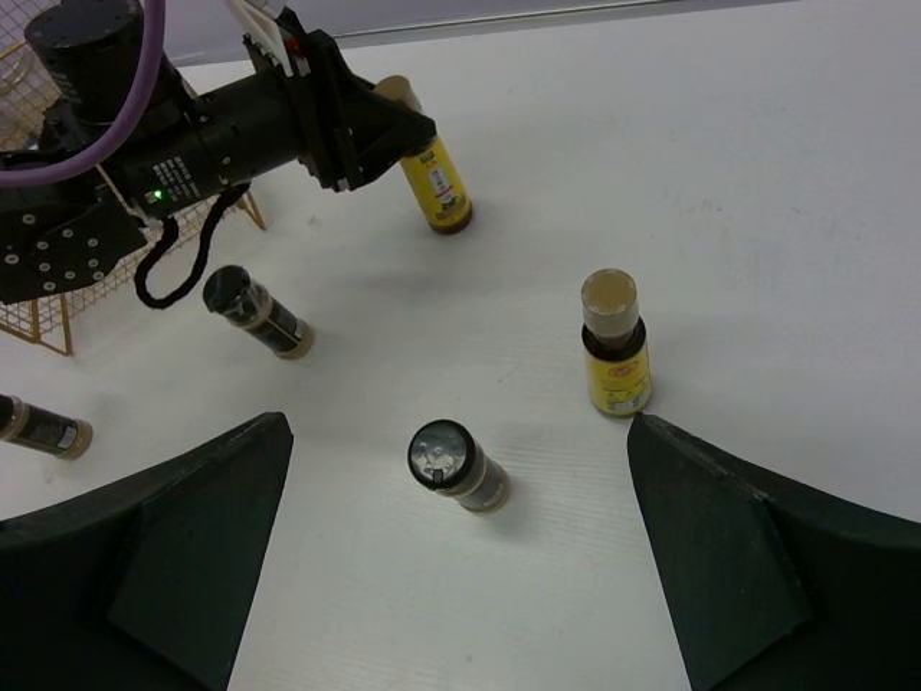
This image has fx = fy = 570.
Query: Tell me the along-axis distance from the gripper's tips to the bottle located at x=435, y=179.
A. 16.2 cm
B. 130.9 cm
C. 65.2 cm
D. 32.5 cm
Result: D.
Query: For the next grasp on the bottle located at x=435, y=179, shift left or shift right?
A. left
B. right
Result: A.
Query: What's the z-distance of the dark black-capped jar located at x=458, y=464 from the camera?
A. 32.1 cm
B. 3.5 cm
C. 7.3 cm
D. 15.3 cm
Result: A.
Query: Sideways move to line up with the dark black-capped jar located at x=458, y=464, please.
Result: Right: 0.1 cm
